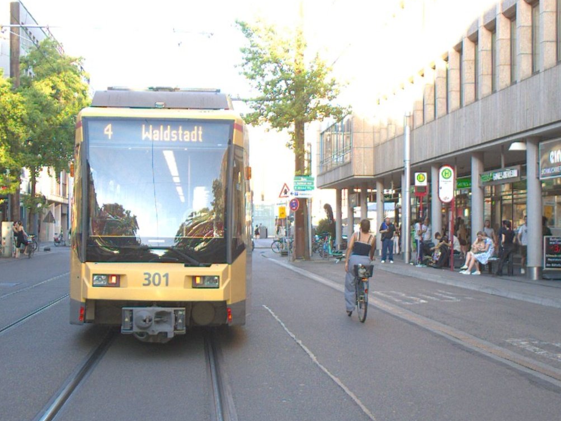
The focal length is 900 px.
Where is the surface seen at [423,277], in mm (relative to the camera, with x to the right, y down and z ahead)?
(4435, 2006, 28258)

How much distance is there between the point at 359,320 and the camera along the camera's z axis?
15.9m

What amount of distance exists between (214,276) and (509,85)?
18.7 m

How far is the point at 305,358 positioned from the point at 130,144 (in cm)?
334

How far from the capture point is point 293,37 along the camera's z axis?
4196 cm

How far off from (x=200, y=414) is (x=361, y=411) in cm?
140

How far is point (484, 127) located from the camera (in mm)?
28851

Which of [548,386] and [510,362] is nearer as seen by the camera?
[548,386]

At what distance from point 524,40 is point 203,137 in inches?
653

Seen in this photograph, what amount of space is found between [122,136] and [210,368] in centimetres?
311

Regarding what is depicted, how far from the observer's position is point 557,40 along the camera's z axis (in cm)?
2371

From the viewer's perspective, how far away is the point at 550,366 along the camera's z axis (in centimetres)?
1118

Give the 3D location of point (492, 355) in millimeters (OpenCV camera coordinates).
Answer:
(2762, 1812, 11908)

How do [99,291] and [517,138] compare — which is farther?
[517,138]

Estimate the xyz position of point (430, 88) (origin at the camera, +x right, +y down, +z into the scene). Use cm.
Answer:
(586, -456, 3579)

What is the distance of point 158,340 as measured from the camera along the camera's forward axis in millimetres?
10826

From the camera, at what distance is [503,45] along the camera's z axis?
89.7 ft

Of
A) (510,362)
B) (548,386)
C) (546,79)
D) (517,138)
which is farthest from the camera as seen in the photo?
(517,138)

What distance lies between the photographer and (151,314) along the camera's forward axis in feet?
33.6

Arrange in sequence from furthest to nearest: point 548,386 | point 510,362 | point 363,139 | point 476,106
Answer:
1. point 363,139
2. point 476,106
3. point 510,362
4. point 548,386

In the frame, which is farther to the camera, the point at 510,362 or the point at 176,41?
the point at 176,41

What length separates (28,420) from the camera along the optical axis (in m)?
7.17

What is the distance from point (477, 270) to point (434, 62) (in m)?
9.56
